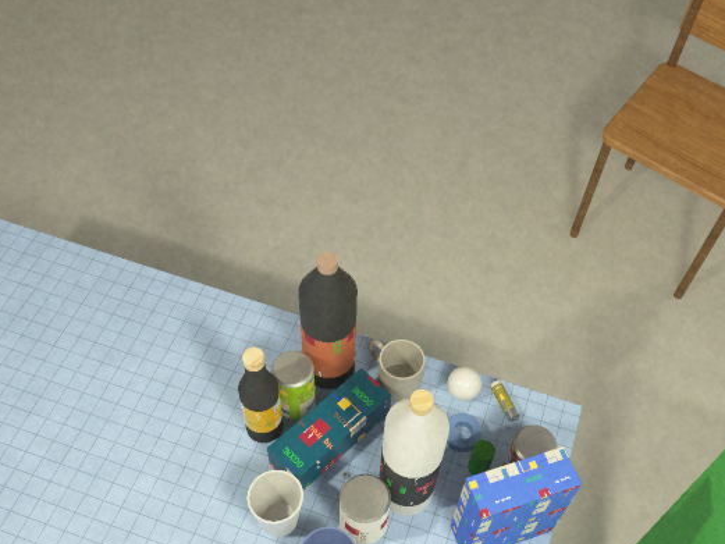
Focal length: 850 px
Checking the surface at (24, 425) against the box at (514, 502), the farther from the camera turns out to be the surface at (24, 425).
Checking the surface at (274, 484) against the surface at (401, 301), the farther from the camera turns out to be the surface at (401, 301).
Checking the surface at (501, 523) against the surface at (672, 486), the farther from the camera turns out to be the surface at (672, 486).
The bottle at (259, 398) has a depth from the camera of 1.26 m.
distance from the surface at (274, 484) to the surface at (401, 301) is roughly 1.36 m
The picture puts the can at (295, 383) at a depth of 1.31 m.
